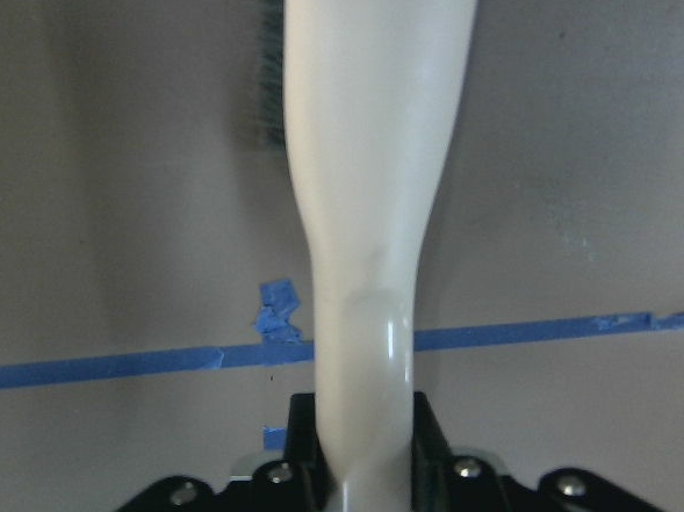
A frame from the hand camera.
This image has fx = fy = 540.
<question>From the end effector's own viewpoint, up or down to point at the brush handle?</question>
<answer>up</answer>
